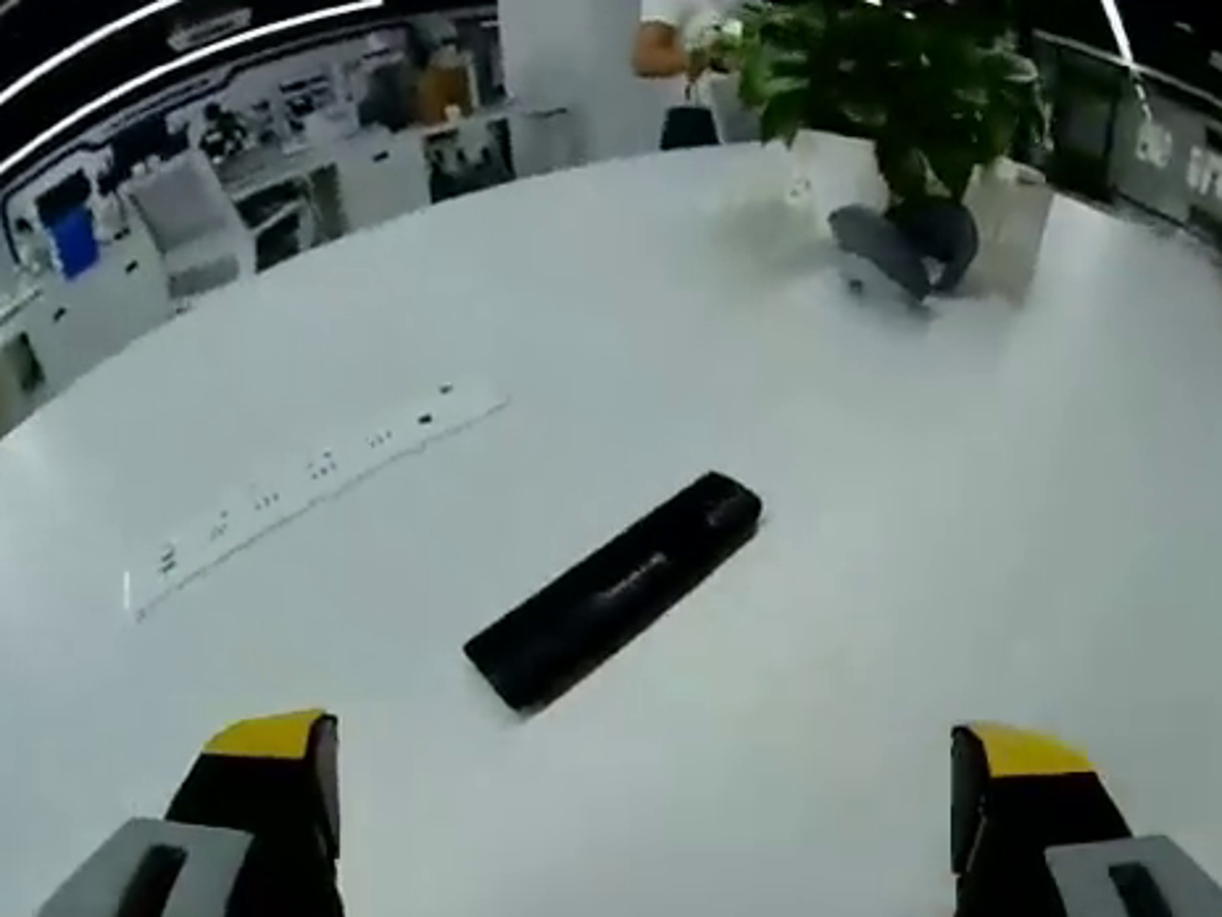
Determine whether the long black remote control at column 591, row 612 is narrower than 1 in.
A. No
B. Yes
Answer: A. No
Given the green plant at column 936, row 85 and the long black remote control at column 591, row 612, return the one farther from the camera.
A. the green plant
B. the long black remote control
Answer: A. the green plant
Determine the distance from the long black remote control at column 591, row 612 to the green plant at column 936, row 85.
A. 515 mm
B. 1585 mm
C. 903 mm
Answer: A. 515 mm
